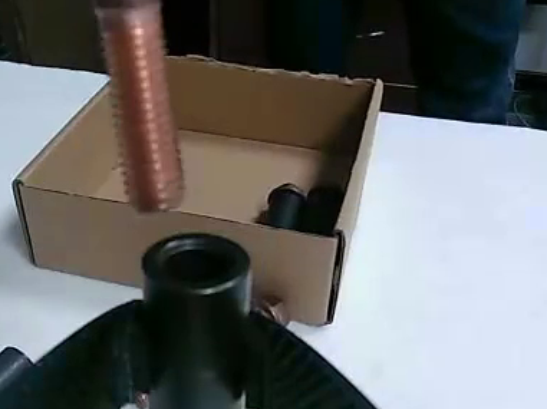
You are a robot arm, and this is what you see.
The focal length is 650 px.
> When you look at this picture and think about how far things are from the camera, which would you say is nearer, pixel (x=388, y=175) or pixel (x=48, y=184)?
pixel (x=48, y=184)
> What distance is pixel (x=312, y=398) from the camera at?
about 103 millimeters
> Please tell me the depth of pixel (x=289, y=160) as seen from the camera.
about 403 millimeters
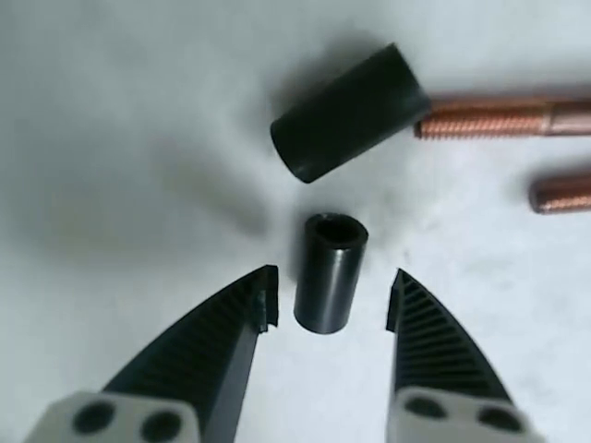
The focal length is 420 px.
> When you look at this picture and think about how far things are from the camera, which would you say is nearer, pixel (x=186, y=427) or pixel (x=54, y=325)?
pixel (x=186, y=427)
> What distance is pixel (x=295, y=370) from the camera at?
about 164 millimeters
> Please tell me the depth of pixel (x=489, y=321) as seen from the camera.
about 144 millimeters
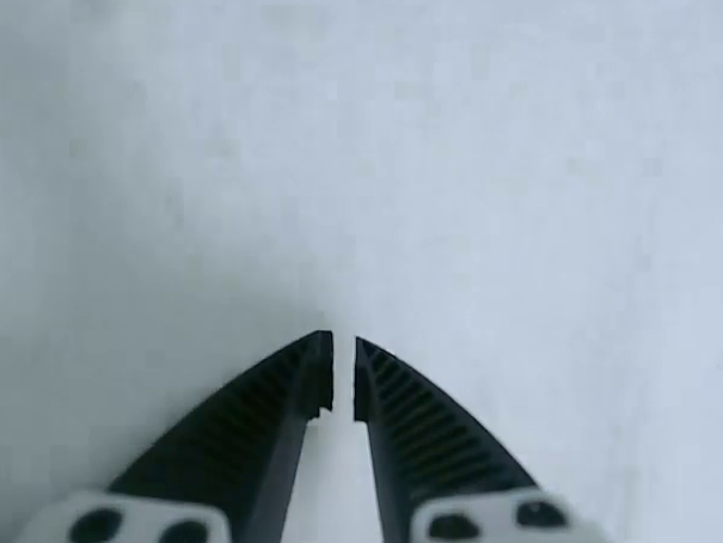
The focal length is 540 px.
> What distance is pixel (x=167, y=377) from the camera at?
about 131 millimeters
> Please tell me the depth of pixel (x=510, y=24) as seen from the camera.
about 148 millimeters
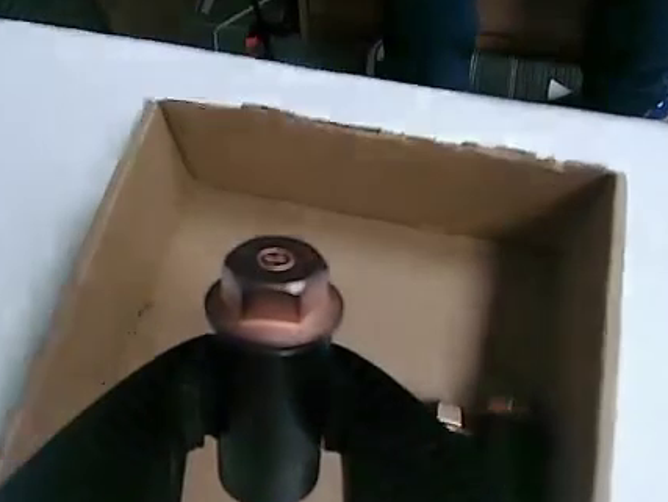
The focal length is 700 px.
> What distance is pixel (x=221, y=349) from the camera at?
about 118 millimeters
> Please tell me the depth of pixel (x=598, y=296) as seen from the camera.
about 218 millimeters
